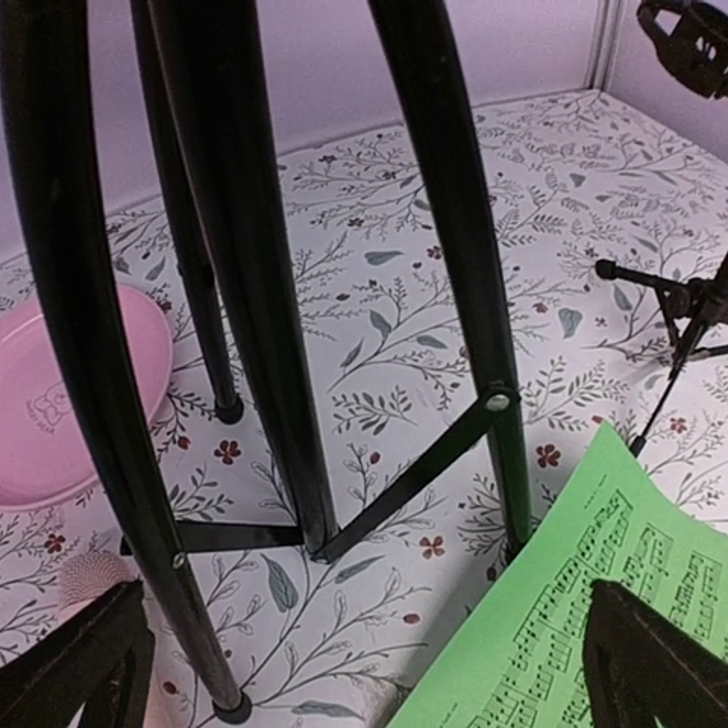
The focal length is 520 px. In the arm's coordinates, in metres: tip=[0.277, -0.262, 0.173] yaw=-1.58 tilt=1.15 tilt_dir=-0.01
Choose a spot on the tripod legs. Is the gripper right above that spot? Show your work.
Tripod legs: at (251, 304)
Spot straight below the gripper: (368, 682)
Error right in the image ~ -0.028 m
Error up in the image ~ 0.067 m
Image right, in the arm's axes = (cos(yaw), sin(yaw)) = (cos(-1.58), sin(-1.58)) = (-0.009, -1.000)
Image up, in the arm's axes = (-sin(yaw), cos(yaw)) = (1.000, -0.009)
Move = error right * image right + error up * image up = -0.028 * (-0.009, -1.000) + 0.067 * (1.000, -0.009) = (0.067, 0.027) m
Target = tip + move = (0.277, -0.262) + (0.067, 0.027) = (0.344, -0.235) m
Distance to move = sqrt(0.067**2 + 0.027**2) = 0.072 m
Lined up (within 0.02 m)? 0.072 >= 0.02, so no
